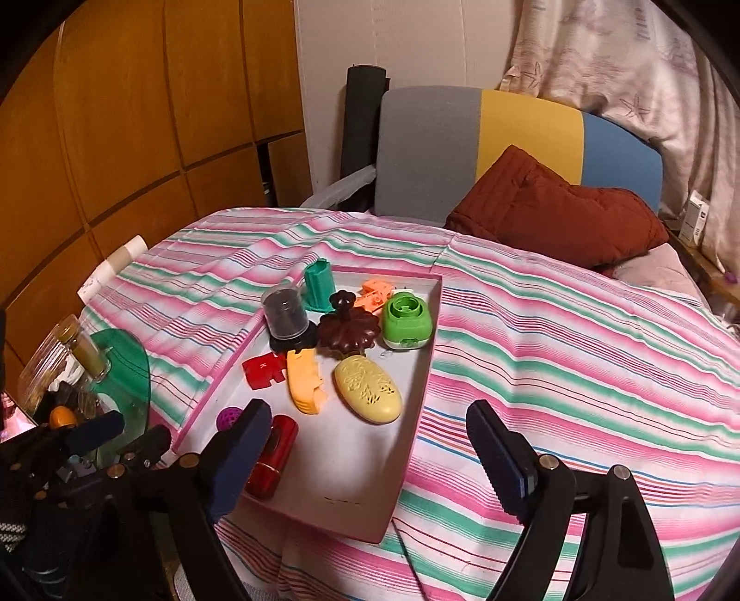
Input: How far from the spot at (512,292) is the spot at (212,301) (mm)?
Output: 438 mm.
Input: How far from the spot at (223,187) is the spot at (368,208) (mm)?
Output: 595 mm.
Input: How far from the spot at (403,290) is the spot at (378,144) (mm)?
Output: 859 mm.
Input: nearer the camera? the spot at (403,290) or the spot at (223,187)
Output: The spot at (403,290).
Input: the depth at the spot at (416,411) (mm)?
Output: 229 mm.
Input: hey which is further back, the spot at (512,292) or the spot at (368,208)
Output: The spot at (368,208).
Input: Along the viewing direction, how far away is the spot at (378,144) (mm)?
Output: 930 mm.
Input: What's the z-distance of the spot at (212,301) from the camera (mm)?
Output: 384 mm.
